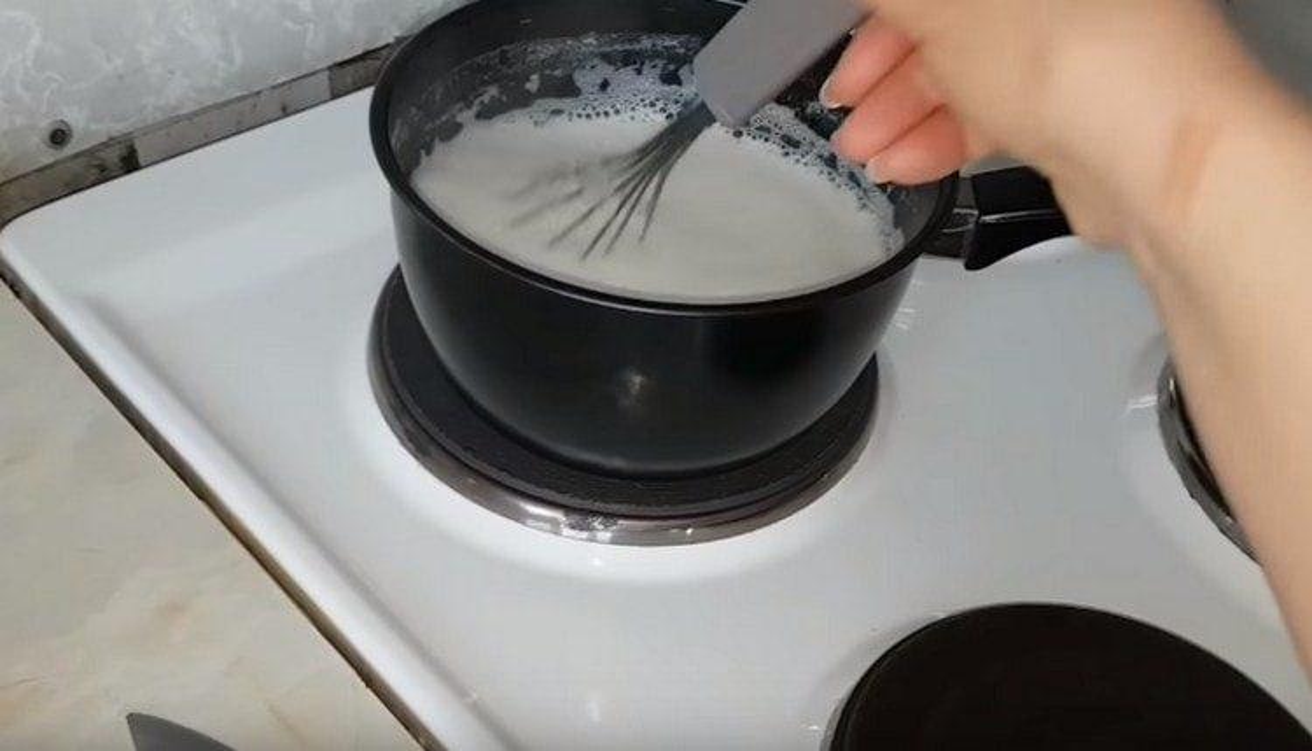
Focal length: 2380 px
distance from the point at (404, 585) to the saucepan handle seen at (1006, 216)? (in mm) Approximately 232 mm.
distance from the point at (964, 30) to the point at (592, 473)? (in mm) Approximately 211 mm.
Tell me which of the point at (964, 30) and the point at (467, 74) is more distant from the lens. The point at (467, 74).
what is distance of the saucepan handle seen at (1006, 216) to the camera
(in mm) Approximately 784 mm.
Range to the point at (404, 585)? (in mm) Approximately 727 mm.
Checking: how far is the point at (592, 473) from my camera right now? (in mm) Approximately 752 mm.
